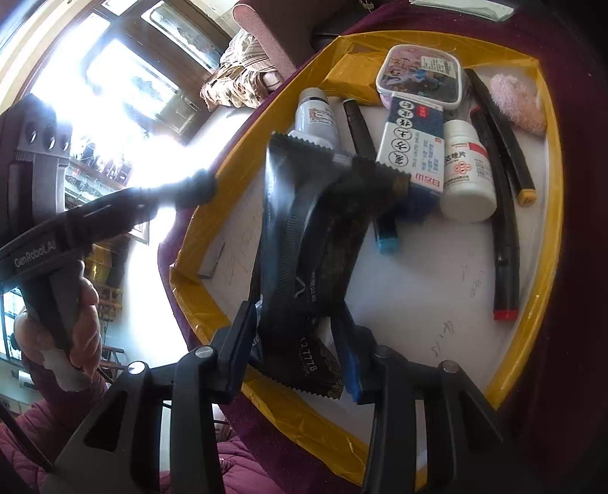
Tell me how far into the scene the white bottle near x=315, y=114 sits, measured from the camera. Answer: Roughly 15.4 centimeters from the viewpoint.
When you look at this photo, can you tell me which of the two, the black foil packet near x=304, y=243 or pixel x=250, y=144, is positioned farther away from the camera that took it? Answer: I'd go with pixel x=250, y=144.
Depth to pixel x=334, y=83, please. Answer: About 17.5 centimeters from the camera.
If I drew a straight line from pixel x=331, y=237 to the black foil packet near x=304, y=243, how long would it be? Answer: My estimate is 1.0 centimeters.
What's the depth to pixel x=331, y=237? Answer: 8.6 centimeters.
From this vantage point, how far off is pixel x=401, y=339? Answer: 10.5 centimeters or so.
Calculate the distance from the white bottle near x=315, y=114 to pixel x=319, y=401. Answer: Roughly 19.2 centimeters.
